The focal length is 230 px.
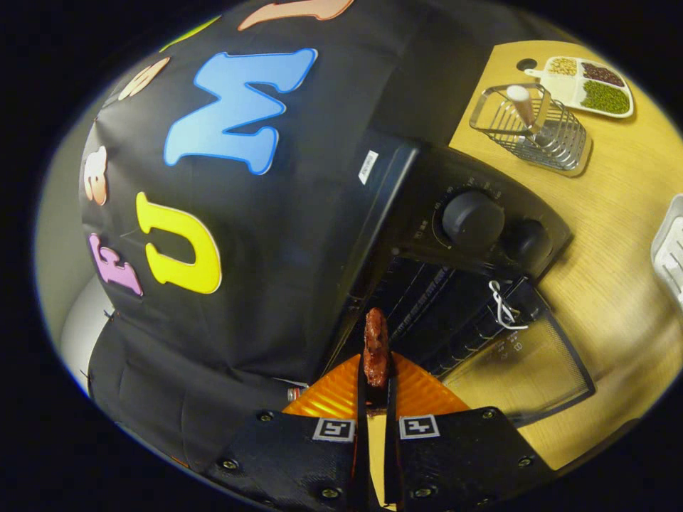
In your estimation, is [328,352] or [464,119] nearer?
[328,352]

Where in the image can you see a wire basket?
(533,128)

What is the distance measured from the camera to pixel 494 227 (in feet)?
0.359

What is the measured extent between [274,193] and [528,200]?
1.448ft

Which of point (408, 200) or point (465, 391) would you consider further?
point (465, 391)

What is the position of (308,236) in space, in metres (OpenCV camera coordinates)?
(-0.073, -0.049, 0.498)

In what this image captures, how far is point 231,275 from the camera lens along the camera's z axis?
0.555 m

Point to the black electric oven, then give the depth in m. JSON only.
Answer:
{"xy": [441, 235], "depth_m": 0.126}

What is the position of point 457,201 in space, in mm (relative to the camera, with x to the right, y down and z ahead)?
(63, -35, 110)

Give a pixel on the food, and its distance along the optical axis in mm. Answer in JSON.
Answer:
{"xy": [376, 347], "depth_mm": 106}

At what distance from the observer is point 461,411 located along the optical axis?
5.8 cm

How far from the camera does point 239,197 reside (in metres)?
0.448

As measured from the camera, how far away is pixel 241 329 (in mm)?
654

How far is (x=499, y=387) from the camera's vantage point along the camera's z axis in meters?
0.168

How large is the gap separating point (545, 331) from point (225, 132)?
24.48 inches

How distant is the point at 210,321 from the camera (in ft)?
2.100

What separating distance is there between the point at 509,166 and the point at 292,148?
384mm

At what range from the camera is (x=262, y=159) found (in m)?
0.416

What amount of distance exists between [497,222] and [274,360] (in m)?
0.817

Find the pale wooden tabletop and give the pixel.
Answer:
(627, 235)

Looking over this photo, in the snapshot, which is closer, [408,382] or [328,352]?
[408,382]
